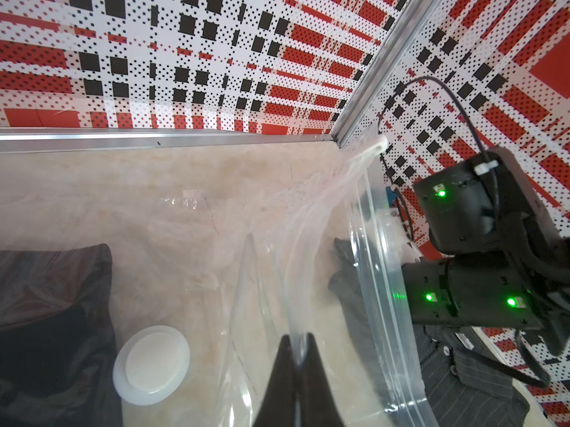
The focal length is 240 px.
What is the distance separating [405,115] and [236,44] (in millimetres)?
377

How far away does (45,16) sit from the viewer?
0.847 feet

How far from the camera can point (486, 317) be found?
0.573 feet

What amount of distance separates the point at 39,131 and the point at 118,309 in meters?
0.248

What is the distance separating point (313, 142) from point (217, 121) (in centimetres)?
21.3

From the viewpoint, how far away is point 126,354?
0.214 m

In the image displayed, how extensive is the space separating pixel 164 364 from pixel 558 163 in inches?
23.20

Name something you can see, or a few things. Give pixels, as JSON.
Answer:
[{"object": "vacuum bag", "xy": [302, 240]}]

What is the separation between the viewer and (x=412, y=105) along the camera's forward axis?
504 millimetres

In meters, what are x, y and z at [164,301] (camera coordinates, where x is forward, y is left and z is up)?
(0.249, 0.121, -0.083)

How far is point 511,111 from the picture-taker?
38.6 cm

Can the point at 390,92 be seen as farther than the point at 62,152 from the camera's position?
Yes

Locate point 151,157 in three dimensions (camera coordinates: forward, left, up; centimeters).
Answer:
(34.2, 18.5, 7.4)

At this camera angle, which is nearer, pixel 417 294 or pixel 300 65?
pixel 417 294

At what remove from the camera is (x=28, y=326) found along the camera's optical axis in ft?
0.616

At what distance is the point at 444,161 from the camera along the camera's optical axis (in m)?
0.476

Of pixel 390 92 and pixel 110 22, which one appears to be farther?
pixel 390 92

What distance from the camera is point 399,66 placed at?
50.8cm
